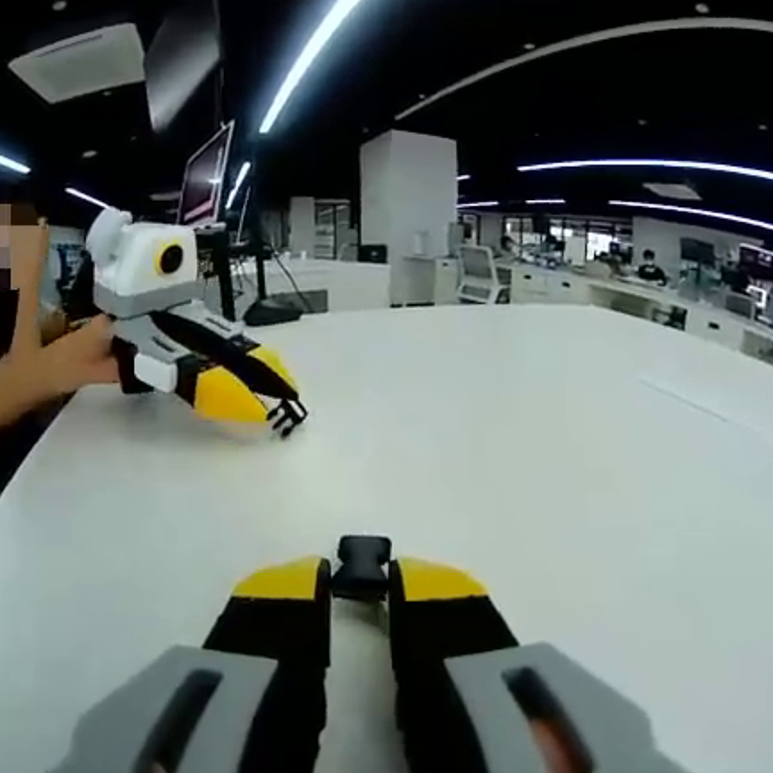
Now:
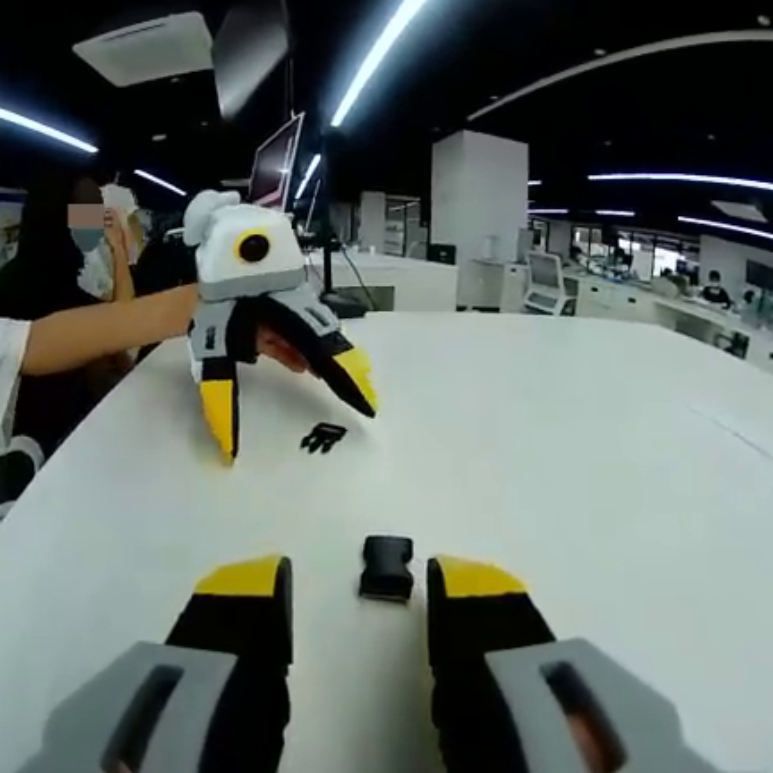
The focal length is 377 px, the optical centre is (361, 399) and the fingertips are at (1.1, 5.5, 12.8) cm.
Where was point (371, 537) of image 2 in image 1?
[345, 537]
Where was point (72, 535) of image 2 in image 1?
[41, 560]
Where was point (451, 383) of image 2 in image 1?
[390, 378]
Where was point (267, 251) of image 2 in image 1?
[181, 262]
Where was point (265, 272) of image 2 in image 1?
[176, 284]
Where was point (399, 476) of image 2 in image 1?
[344, 473]
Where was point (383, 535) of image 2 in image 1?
[358, 535]
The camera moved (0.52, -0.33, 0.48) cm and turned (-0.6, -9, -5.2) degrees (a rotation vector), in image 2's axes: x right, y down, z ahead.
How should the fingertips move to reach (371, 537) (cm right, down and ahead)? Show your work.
Match in image 1: (345, 537)
Lens distortion: too large to triangulate
Depth by eye ≈ 15.0 cm
Right of the camera ≈ 0.4 cm
Down from the camera ≈ 5.8 cm
Offset = (right, down, depth) − fingertips = (0.4, 5.8, 15.0) − (1.1, 5.5, 12.8) = (-0.7, 0.3, 2.2) cm
Between the fingers? no
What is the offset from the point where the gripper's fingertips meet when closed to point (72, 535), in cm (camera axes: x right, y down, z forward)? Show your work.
Match in image 1: (41, 560)
Lens distortion: too large to triangulate
Depth by eye ≈ 14.1 cm
Right of the camera ≈ -14.8 cm
Down from the camera ≈ 7.0 cm
Offset = (right, down, depth) − fingertips = (-14.8, 7.0, 14.1) − (1.1, 5.5, 12.8) = (-15.9, 1.5, 1.3) cm
Between the fingers? no
